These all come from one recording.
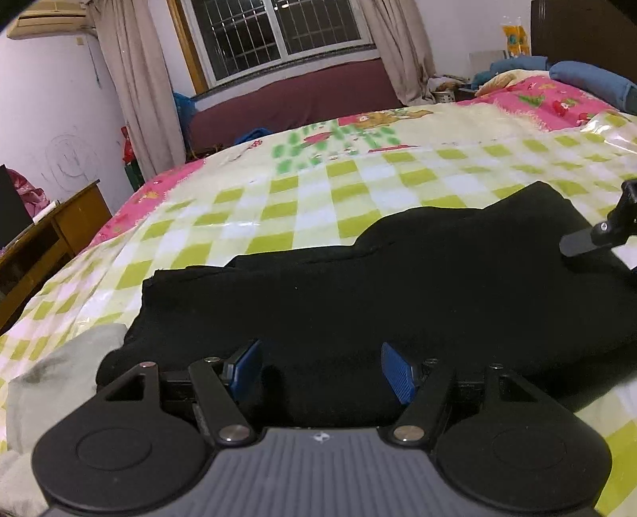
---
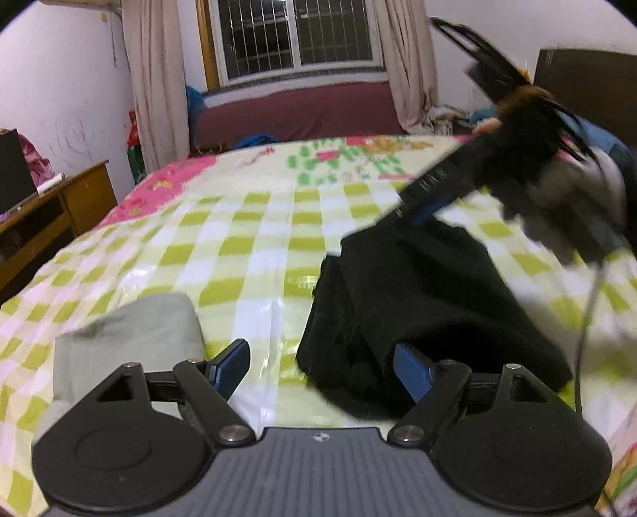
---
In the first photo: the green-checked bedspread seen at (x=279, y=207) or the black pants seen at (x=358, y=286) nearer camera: the black pants
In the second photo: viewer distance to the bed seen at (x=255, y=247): 45.0 cm
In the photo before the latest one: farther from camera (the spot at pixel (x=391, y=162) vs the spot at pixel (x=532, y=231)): the spot at pixel (x=391, y=162)
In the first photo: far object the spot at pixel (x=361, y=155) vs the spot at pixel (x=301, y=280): the spot at pixel (x=361, y=155)
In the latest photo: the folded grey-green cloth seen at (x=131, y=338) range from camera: 27.8 cm
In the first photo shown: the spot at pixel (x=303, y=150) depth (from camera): 71.5 cm
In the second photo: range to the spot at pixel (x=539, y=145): 14.8 cm
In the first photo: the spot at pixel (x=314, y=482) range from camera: 4.5 cm
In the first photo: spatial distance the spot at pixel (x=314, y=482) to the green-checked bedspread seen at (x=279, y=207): 42.9 cm
